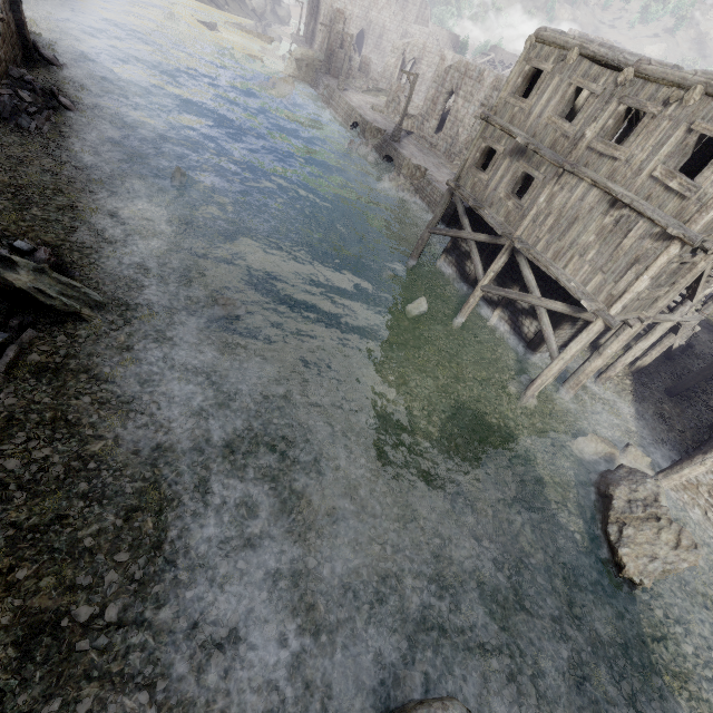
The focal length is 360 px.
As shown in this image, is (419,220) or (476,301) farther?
(419,220)

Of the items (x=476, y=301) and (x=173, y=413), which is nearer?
(x=173, y=413)

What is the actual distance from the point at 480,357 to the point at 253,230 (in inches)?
494

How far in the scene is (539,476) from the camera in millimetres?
11844

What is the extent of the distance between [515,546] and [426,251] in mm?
16544

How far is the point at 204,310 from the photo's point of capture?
12516mm

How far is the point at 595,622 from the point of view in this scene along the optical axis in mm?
8969

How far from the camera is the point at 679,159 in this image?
9688 millimetres

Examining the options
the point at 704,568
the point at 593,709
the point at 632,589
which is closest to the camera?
the point at 593,709

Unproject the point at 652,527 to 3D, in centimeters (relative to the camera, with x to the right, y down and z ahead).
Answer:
(795, 459, 958)

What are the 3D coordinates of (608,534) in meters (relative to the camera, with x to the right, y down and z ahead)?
(6.91, 4.87, 9.77)

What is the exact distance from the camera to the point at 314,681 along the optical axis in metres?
6.57

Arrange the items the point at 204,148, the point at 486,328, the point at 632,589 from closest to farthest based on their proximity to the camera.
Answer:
the point at 632,589, the point at 486,328, the point at 204,148

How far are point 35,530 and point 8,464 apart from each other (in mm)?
1502

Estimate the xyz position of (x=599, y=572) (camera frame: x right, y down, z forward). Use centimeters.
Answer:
(681, 603, 998)

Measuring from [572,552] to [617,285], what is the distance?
26.5 feet

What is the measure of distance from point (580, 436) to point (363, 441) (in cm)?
841

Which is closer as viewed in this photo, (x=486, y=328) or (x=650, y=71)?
(x=650, y=71)

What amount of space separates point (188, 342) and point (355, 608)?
860cm

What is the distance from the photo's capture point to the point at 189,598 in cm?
669

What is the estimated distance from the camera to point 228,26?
50.9 m

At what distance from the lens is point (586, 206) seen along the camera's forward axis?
1175 cm

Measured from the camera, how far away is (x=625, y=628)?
9.06 metres
